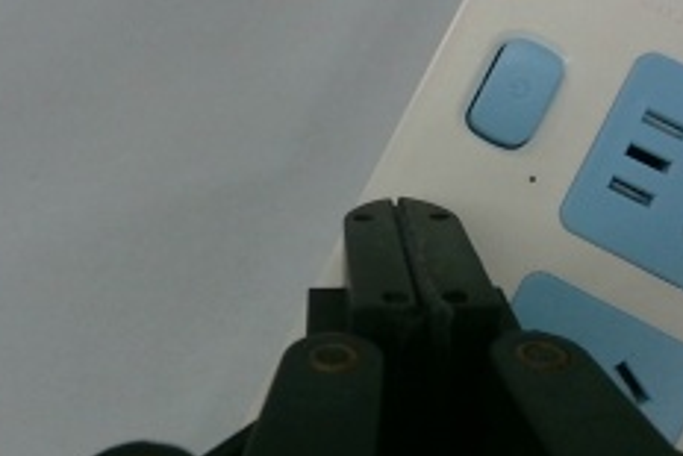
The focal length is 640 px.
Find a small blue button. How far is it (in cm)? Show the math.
Pixel: (519, 86)
Opposite edges: (492, 142), (541, 45)
Apparent size = √((541 - 492)² + (142 - 45)²) = 109 px
Physical size ≈ 1.9 cm
Distance from the camera = focal length × physical size / apparent size = 640 × 1.9 / 109 = 11.2 cm
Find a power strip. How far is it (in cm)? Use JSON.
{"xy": [675, 42], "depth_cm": 10.8}
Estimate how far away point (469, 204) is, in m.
0.111
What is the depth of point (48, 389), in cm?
14.7
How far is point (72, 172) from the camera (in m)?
0.149
